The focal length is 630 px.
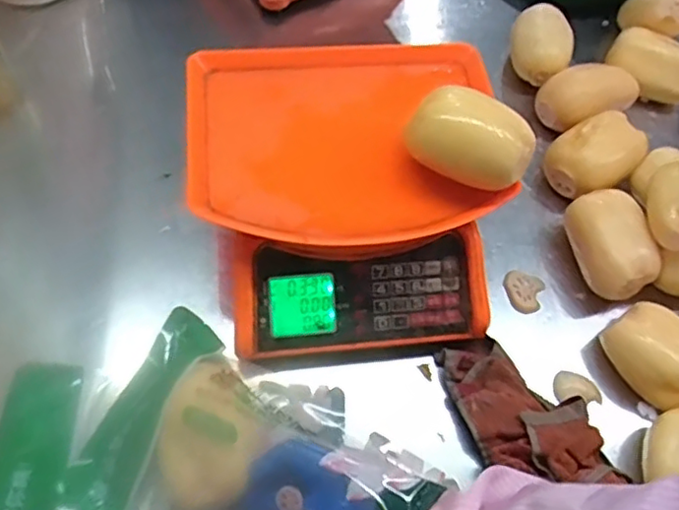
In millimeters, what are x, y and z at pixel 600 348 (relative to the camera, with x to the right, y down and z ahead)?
(253, 90, 610)

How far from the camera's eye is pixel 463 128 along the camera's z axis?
0.501 metres

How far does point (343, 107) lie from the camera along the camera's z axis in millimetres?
612

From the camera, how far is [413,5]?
82.8cm

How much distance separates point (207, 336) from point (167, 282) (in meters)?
1.127

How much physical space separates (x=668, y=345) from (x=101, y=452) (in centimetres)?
50.2

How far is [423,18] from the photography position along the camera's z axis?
81.9 cm

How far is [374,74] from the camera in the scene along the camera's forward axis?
0.629m

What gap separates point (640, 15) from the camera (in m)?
0.767

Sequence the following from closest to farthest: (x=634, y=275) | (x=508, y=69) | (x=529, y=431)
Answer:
(x=529, y=431) < (x=634, y=275) < (x=508, y=69)

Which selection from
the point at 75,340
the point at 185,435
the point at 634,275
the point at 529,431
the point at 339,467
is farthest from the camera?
the point at 75,340

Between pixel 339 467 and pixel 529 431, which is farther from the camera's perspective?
pixel 529 431

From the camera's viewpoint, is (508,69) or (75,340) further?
(75,340)

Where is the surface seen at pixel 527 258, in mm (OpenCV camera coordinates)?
(199, 4, 664)

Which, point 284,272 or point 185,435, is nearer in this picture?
point 185,435

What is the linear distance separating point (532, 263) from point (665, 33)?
34.4 cm

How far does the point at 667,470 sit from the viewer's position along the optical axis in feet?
1.722

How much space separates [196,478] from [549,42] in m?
0.600

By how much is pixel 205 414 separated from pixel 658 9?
2.243ft

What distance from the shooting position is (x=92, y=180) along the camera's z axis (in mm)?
1516

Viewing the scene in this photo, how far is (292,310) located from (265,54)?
25.1 centimetres

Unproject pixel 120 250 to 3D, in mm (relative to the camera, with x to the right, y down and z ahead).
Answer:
(-551, -11, 1582)

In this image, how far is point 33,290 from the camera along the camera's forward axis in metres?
1.496
